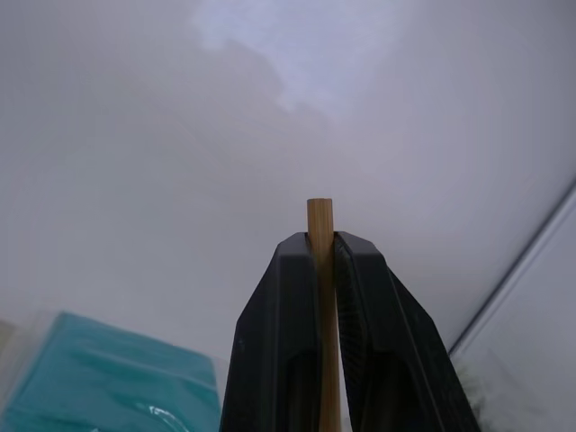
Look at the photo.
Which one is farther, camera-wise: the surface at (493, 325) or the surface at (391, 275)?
the surface at (493, 325)
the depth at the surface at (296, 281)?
Roughly 2.8 in from the viewpoint.
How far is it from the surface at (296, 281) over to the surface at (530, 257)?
Approximately 31.8 in.
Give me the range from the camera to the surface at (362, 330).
2.5 in.
